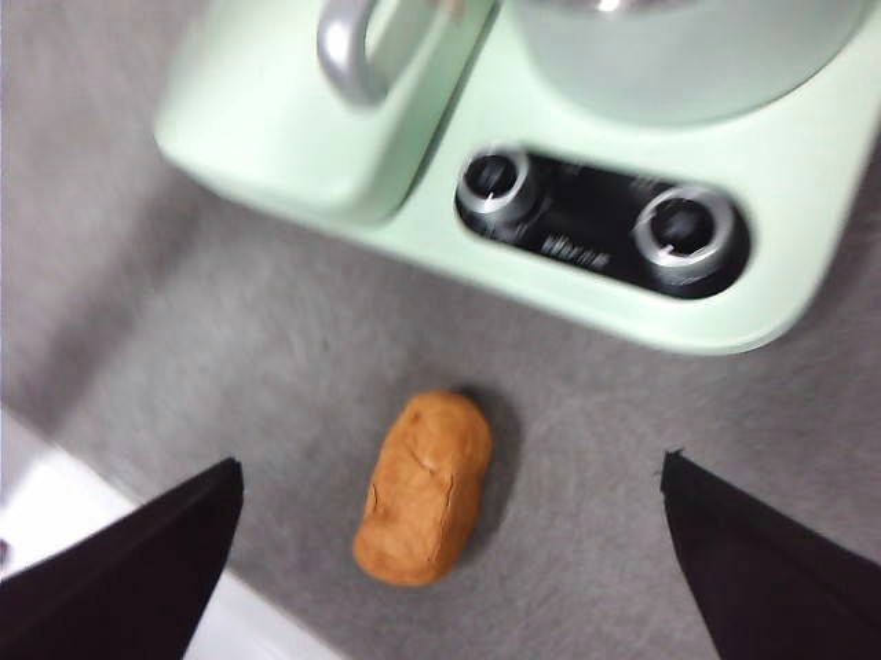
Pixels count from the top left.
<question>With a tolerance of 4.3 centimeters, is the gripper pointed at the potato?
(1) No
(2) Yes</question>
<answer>(1) No</answer>
